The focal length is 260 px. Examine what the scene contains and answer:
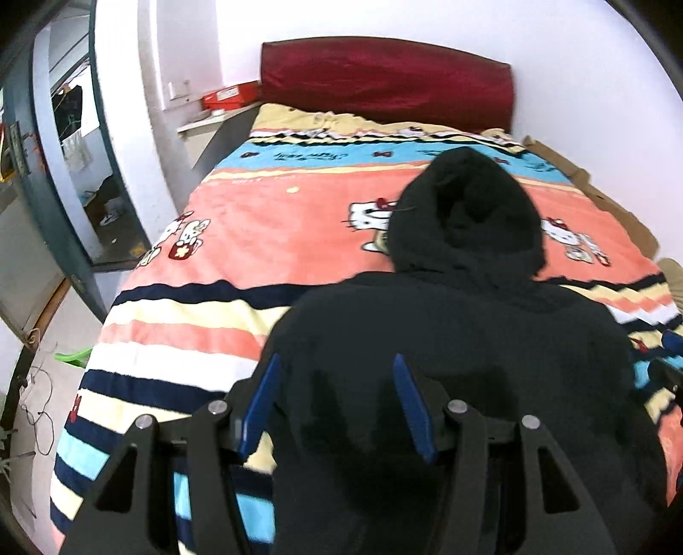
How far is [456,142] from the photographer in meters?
0.967

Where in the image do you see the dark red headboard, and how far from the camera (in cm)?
(384,81), 103.8 cm

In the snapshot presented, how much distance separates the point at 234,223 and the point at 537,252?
0.581m

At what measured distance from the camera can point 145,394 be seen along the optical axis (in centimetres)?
24.8

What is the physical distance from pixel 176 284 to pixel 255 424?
0.394m

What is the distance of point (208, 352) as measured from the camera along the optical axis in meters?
0.291

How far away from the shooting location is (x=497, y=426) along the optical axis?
65 millimetres

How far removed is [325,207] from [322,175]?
0.211 metres

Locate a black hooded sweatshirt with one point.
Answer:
[461, 341]

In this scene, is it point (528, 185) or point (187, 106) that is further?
point (187, 106)

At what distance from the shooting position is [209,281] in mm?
376

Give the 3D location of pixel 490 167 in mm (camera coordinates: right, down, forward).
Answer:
(288, -225, 395)

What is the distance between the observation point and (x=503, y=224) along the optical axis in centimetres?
42.3

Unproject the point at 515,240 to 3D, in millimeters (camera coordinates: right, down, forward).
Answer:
(322, -84, 392)

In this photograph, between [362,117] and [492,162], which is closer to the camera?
[492,162]

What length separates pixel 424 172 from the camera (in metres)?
0.361

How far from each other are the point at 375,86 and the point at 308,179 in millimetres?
883

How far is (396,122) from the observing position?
1.192 m

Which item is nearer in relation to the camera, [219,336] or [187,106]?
[219,336]
